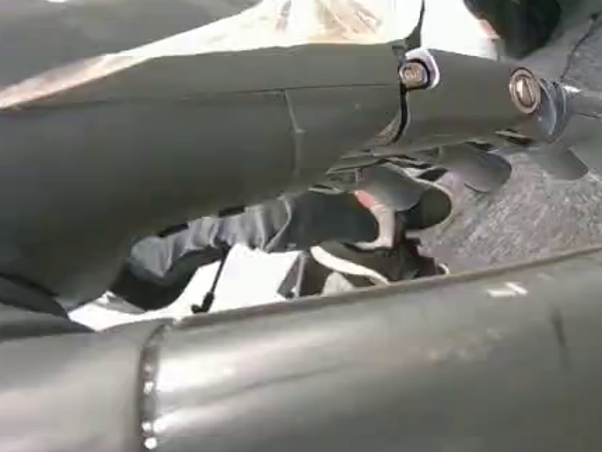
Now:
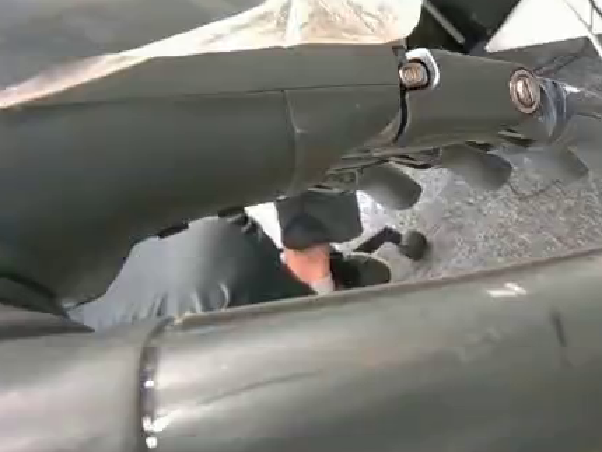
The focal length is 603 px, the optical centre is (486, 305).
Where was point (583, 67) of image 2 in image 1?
out of view
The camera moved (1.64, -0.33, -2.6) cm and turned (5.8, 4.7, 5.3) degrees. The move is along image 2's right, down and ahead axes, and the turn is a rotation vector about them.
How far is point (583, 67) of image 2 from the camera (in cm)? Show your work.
Match in image 1: out of view, so can't triangulate
Depth by eye: about 120.3 cm
